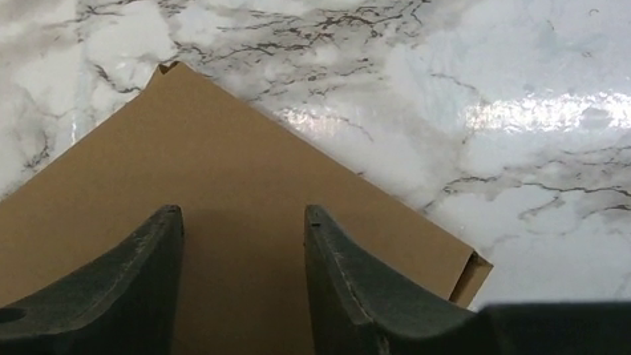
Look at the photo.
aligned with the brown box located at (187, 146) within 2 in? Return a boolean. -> True
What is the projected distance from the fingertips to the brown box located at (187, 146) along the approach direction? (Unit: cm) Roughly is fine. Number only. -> 3
